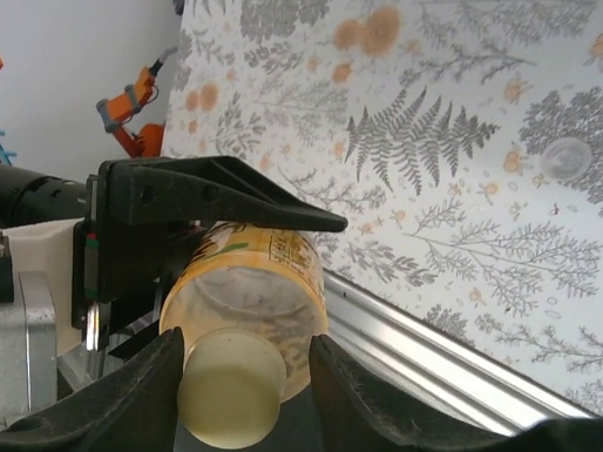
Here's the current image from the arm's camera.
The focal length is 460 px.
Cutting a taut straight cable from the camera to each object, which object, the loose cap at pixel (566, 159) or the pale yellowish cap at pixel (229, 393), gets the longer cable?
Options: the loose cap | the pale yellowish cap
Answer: the loose cap
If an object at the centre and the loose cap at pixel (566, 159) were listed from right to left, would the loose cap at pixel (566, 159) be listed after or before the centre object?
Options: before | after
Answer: before
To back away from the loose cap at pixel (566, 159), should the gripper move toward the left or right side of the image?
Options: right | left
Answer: left
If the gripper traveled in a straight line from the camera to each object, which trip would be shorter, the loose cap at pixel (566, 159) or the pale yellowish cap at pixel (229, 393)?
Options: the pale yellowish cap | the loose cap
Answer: the pale yellowish cap
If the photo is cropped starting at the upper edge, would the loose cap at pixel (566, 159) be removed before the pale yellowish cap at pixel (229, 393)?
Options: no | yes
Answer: yes
